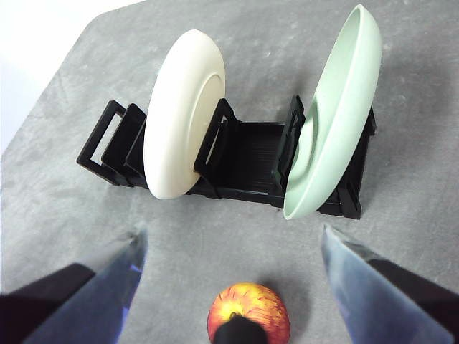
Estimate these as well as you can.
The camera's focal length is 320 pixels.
Query: From the jaws, how far left or right is the apple at 249,309?
Result: Right: 1.2 centimetres.
Query: how far left or right do the fingers have to go to be in line with the rack at 244,153
Result: Right: 1.3 centimetres.
Query: In gripper-forward terms, how far away is the rack at 244,153 from the tips?
Result: Around 31.0 centimetres.
Query: What's the remaining forward stroke to the apple at 249,309?
Result: Around 10.3 centimetres.
